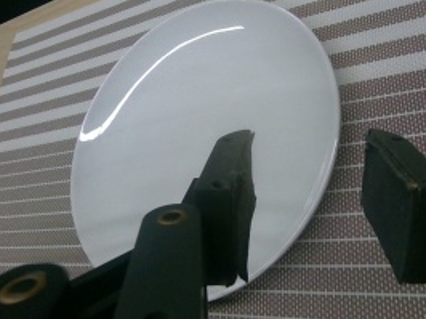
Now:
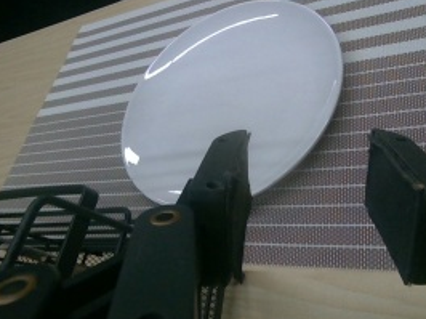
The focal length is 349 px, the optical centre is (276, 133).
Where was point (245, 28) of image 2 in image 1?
[208, 37]
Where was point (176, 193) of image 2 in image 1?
hidden
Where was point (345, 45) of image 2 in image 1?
[337, 59]
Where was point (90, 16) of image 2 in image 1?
[25, 21]
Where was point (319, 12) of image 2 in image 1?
[298, 11]
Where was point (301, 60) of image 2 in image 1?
[283, 83]
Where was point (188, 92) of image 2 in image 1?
[145, 128]
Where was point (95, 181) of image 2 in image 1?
[50, 246]
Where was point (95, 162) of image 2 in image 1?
[47, 220]
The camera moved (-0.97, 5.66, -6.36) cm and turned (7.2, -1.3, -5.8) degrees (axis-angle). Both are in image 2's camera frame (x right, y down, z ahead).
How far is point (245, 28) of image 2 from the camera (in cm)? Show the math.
Same point in image 1: (208, 37)
Lens distortion: small
With the camera's turn undone = (208, 37) rotated by (-7.2, 1.3, 5.8) degrees = (225, 77)
Shift in y = 77 - 28 = 49 px
Pixels from centre = 77 - 133 = -56 px
Depth = (focal length * move down - pixels from centre * move ahead) / shift = (349 * 5.66 - (-56) * (-6.36)) / 49 = (1975.34 - 356.16) / 49 = 1619.18 / 49 = 33.0 cm
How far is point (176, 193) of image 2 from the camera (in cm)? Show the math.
Same point in image 1: hidden, so can't triangulate
Depth by eye ~ 26.0 cm
